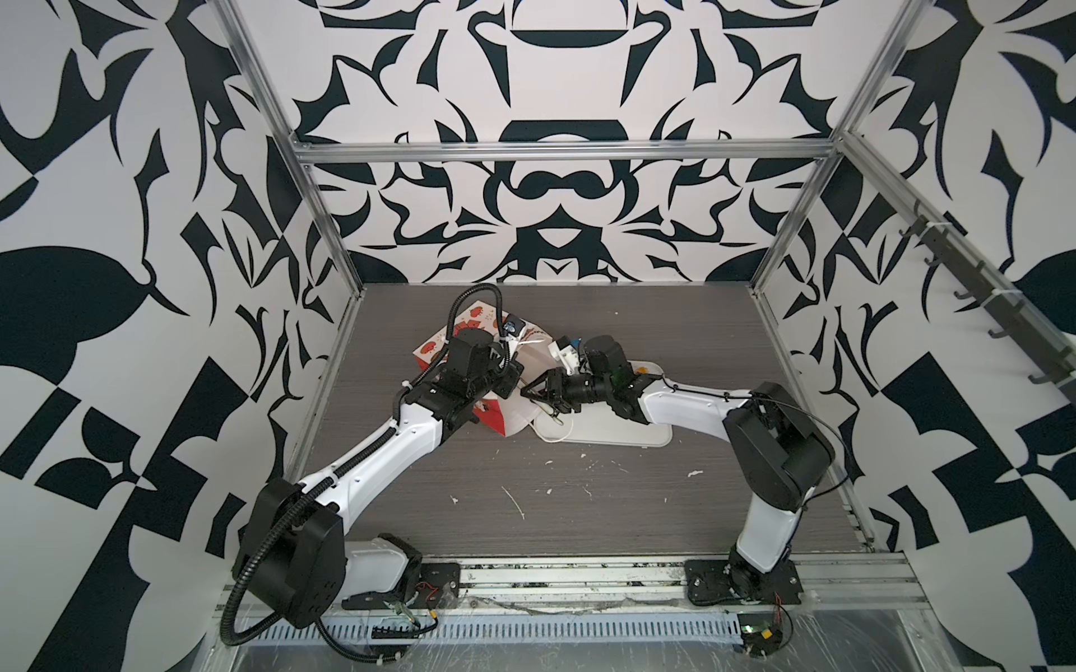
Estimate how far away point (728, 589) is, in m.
0.740
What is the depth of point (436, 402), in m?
0.592
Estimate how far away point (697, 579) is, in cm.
74.8
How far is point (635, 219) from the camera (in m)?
1.110
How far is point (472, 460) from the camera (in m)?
0.900
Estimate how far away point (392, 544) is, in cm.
66.0
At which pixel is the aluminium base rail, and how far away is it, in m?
(882, 583), 0.767 m
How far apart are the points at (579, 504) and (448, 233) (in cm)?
74.6
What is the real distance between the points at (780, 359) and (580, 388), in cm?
64.1
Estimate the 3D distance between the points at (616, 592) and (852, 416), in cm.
62.1
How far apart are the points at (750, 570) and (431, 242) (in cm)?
99.8
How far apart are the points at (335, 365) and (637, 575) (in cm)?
85.1
